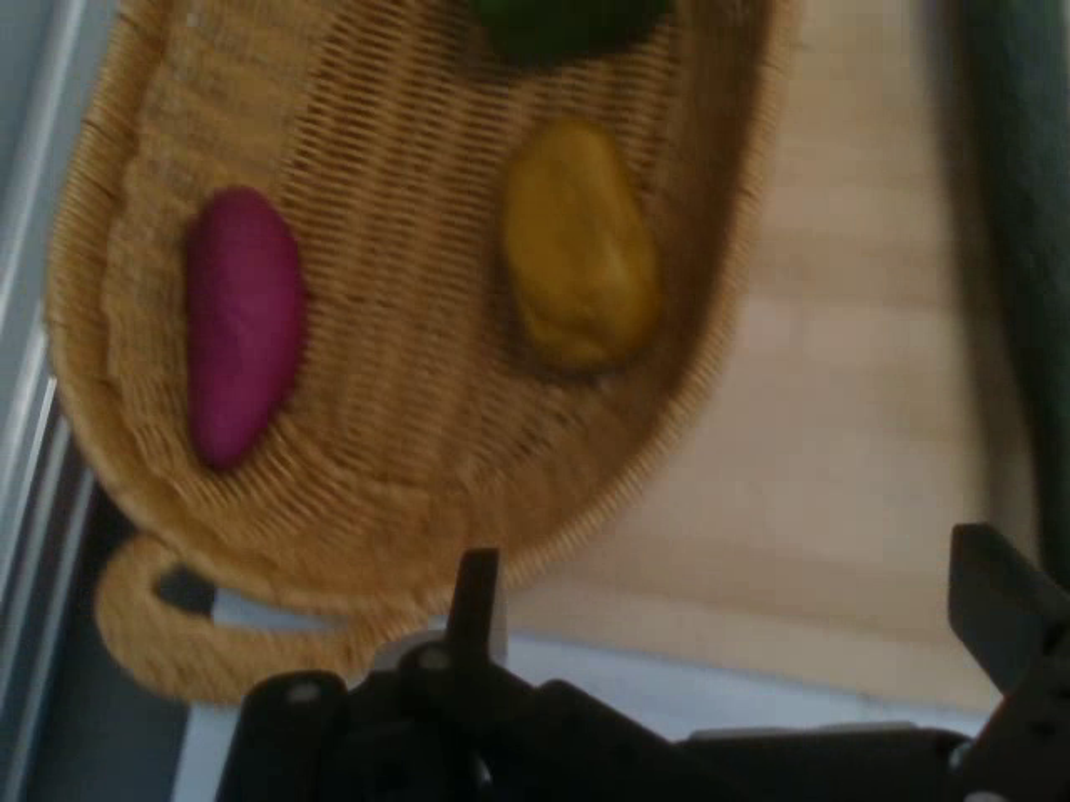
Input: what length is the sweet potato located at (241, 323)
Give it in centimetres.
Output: 10.9 centimetres
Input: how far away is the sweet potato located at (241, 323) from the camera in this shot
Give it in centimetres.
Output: 39.9 centimetres
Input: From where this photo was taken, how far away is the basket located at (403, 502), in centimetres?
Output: 41.6 centimetres
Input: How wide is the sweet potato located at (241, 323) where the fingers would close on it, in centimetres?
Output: 4.6 centimetres
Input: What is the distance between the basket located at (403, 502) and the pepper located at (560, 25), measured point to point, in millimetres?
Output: 204 millimetres
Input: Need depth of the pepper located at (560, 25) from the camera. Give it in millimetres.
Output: 411 millimetres
